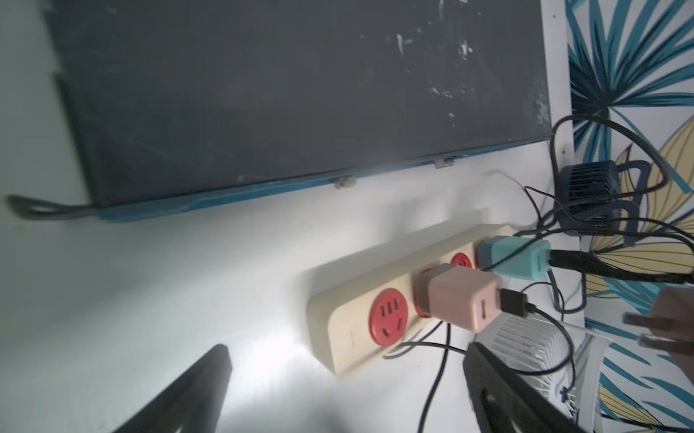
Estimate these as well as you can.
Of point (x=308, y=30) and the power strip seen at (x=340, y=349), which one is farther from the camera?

power strip seen at (x=340, y=349)

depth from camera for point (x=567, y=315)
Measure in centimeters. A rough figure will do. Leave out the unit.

47

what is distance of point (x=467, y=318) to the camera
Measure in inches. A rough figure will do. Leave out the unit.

6

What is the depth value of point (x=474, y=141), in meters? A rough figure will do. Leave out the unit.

0.21

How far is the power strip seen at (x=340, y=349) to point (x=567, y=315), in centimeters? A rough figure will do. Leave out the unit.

55

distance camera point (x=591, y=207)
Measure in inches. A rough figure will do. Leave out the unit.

16

